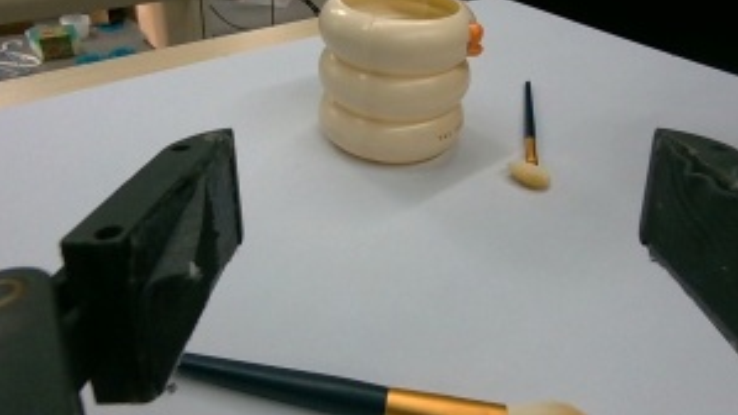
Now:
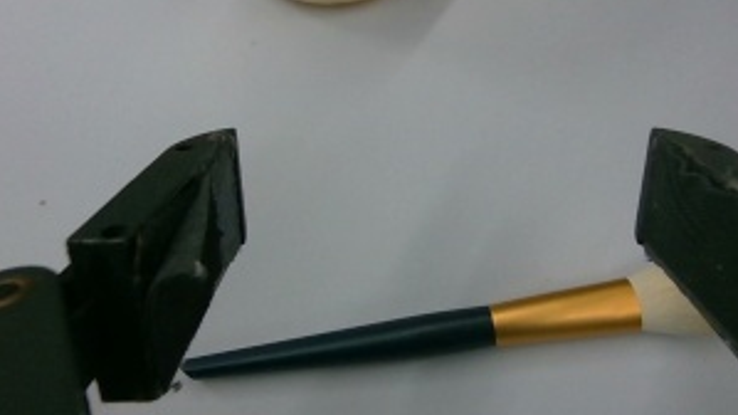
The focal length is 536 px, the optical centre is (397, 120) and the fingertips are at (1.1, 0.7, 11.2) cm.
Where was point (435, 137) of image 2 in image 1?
[403, 268]
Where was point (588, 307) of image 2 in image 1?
[466, 414]
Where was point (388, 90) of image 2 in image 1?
[382, 227]
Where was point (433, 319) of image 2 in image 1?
[349, 383]
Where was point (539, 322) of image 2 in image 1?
[423, 412]
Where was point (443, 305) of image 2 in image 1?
[364, 373]
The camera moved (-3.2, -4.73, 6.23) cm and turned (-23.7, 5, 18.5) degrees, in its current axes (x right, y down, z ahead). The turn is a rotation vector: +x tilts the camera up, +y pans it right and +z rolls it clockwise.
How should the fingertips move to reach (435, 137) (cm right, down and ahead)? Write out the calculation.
Match in image 1: (403, 268)
Lens distortion: small
With the camera's turn undone = (403, 268) rotated by (23.7, -5, -18.5) degrees = (367, 44)
Parallax in y = 44 - 137 = -93 px
Pixels from centre = 44 - 120 = -76 px
Depth = (focal length * move down - pixels from centre * move ahead) / parallax = (536 * (-4.73) - (-76) * 6.23) / (-93) = (-2535.28 - (-473.48)) / (-93) = -2061.8 / (-93) = 22.2 cm
Right of the camera = (x - centre x) * depth / focal length = (435 - 397) * 22.2 / 536 = 1.6 cm
Down from the camera = (y - centre y) * depth / focal length = (137 - 120) * 22.2 / 536 = 0.7 cm
Offset = (right, down, depth) - fingertips = (1.6, 0.7, 22.2) - (1.1, 0.7, 11.2) = (0.5, 0.0, 11.0) cm
Between the fingers? no
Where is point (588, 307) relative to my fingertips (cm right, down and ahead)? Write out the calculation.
Match in image 1: (466, 414)
Lens distortion: small
With the camera's turn undone = (466, 414) rotated by (23.7, -5, -18.5) degrees = (459, 145)
Parallax in y = 145 - 307 = -162 px
Pixels from centre = 145 - 120 = 25 px
Depth = (focal length * move down - pixels from centre * move ahead) / parallax = (536 * (-4.73) - 25 * 6.23) / (-162) = (-2535.28 - 155.75) / (-162) = -2691.03 / (-162) = 16.6 cm
Right of the camera = (x - centre x) * depth / focal length = (588 - 397) * 16.6 / 536 = 5.9 cm
Down from the camera = (y - centre y) * depth / focal length = (307 - 120) * 16.6 / 536 = 5.8 cm
Offset = (right, down, depth) - fingertips = (5.9, 5.8, 16.6) - (1.1, 0.7, 11.2) = (4.8, 5.1, 5.4) cm
Between the fingers? no
